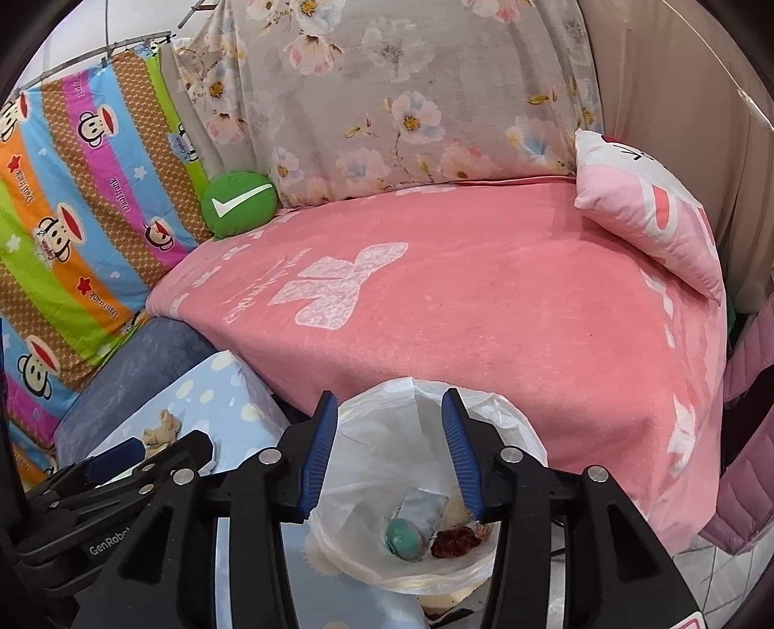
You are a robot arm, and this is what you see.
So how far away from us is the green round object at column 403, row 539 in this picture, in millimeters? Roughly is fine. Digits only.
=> 370
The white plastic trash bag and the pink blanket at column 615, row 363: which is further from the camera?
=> white plastic trash bag
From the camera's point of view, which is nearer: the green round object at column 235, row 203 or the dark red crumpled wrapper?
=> dark red crumpled wrapper
